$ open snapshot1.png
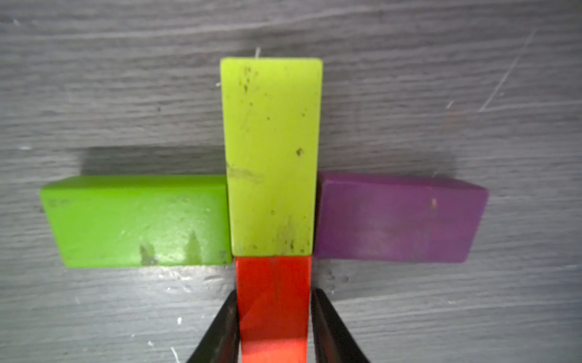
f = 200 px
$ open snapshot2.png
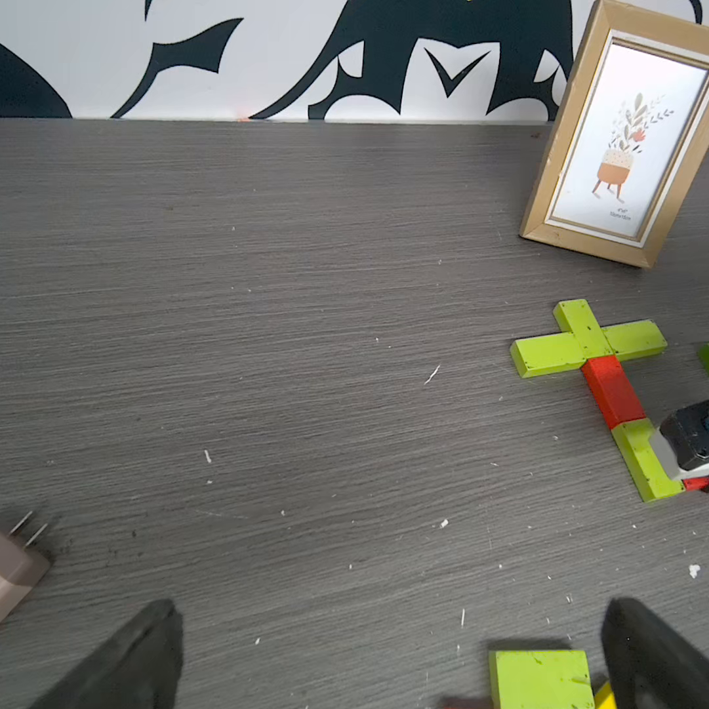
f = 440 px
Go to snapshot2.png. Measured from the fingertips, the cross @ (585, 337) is 14.3 inches away.
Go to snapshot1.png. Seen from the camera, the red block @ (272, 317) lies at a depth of 3.1 inches.
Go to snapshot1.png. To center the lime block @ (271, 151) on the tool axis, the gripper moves 0.1 inches left and 2.7 inches up.
